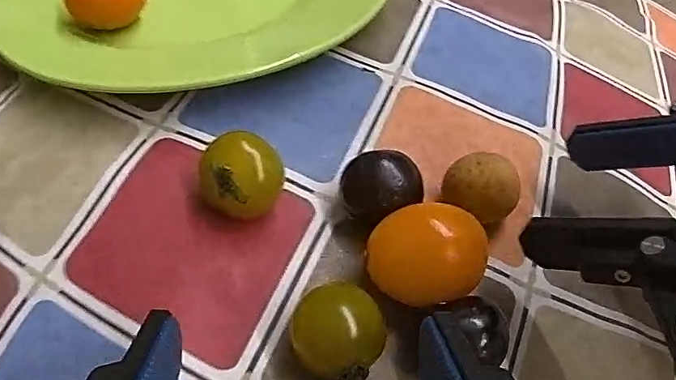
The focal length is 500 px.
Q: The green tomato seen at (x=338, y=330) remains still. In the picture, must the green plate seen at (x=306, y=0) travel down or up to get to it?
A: Down.
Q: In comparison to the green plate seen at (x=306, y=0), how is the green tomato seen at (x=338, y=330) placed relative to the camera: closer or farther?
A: Closer.
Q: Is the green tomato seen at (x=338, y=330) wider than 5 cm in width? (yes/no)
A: No.
